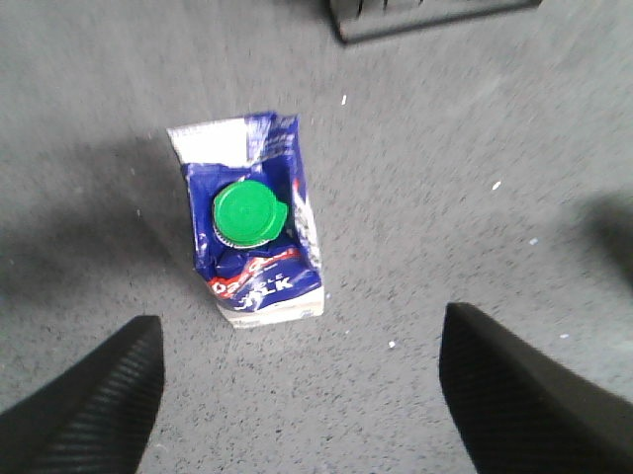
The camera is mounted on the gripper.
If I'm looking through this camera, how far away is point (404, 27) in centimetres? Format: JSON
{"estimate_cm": 52.0}

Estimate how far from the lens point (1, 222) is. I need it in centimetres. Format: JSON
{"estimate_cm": 43.5}

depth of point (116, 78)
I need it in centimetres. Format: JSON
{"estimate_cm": 49.3}

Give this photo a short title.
Carton on a speckled surface

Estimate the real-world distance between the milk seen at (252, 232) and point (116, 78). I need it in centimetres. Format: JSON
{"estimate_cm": 34.7}

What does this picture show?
A blue and white carton with a round green cap lies on a gray speckled surface, with dark blurry shapes around the edges of the view.

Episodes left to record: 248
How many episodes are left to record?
248 episodes

